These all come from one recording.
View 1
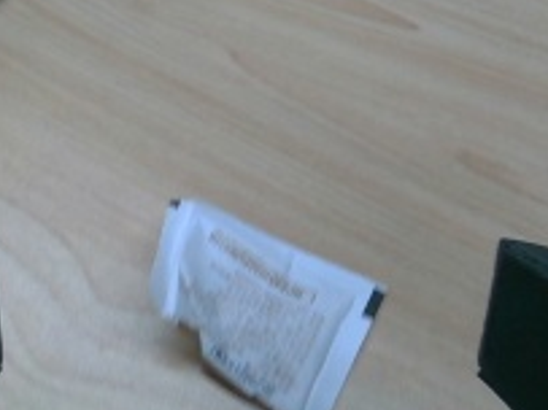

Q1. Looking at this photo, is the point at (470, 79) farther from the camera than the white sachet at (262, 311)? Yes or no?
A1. Yes.

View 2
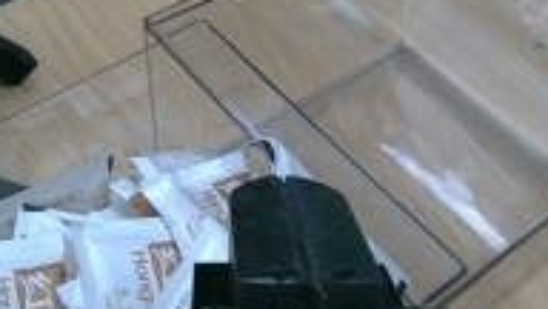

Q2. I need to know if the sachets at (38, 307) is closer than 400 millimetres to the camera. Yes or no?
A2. Yes.

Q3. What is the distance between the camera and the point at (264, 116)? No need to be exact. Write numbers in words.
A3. Two hundred twenty-five millimetres.

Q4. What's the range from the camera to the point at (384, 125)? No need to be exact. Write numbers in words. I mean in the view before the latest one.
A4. Two hundred fifteen millimetres.

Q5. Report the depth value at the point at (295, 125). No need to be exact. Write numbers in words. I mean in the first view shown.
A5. Two hundred eleven millimetres.

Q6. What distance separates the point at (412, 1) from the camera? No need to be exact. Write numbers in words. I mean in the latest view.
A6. Three hundred eighty-three millimetres.

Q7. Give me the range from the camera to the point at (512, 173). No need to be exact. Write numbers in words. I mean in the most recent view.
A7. Three hundred fifty-seven millimetres.

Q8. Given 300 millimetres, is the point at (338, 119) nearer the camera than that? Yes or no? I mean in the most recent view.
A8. No.

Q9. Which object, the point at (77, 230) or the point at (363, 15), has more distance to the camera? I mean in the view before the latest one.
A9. The point at (363, 15).

